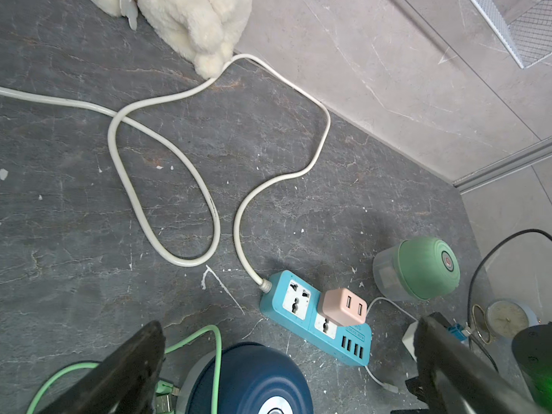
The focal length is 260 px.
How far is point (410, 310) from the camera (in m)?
0.462
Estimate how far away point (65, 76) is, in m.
0.294
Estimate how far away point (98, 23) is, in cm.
34.4
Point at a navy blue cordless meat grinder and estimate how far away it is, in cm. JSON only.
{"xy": [254, 389], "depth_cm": 16.9}
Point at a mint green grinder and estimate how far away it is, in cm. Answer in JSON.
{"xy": [428, 268], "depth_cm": 36.9}
